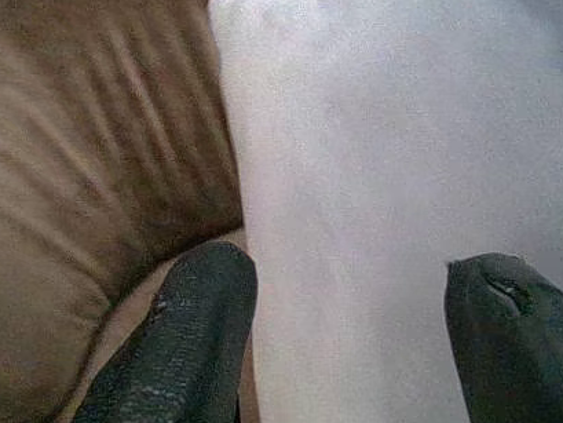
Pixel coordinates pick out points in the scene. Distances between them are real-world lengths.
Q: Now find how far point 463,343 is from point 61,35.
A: About 64.9 centimetres.
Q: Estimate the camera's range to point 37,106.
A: I'd estimate 62.0 centimetres.
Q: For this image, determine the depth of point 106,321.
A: I'd estimate 69.3 centimetres.
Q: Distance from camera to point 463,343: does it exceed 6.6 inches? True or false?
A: False
